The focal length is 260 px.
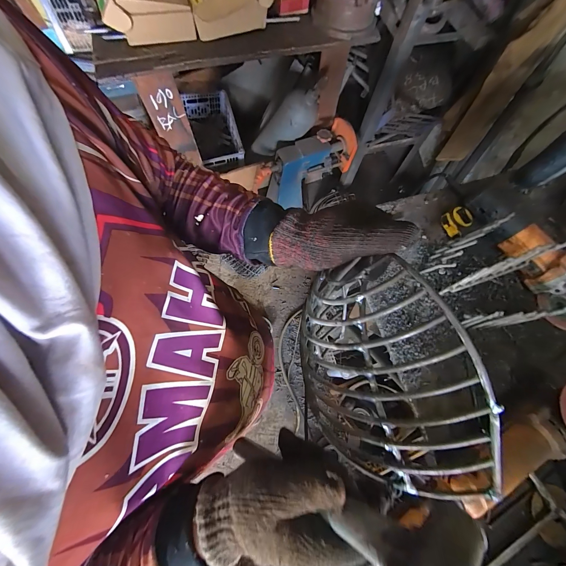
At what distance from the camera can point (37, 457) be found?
0.111 m

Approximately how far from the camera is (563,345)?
46.0 centimetres

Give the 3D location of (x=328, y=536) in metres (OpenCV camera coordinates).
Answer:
(0.032, 0.181, 0.187)

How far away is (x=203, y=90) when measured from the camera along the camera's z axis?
5.103ft

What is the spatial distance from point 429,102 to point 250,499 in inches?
58.29

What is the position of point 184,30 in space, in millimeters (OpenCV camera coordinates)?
(-296, -758, 787)

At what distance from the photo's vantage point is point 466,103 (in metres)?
0.944

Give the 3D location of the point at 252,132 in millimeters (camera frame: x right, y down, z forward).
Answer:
(-200, -994, 1729)

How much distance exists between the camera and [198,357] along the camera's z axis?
260mm

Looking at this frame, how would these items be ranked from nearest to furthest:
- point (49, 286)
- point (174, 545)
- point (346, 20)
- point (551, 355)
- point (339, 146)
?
point (49, 286)
point (174, 545)
point (551, 355)
point (346, 20)
point (339, 146)

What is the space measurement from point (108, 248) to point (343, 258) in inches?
7.17

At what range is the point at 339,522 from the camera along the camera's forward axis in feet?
0.600

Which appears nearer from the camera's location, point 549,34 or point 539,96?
point 549,34

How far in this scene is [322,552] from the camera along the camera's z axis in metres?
0.184

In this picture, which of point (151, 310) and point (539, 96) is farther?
point (539, 96)

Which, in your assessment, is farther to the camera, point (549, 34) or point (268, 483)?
point (549, 34)

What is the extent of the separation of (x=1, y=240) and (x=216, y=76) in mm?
1774

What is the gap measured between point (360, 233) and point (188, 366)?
0.659 ft

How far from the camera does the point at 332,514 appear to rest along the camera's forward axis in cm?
18.9

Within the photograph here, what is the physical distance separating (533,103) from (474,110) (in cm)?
23.4

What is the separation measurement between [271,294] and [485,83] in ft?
3.646

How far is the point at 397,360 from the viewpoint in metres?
0.431

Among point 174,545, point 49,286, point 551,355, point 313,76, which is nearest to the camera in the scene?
point 49,286
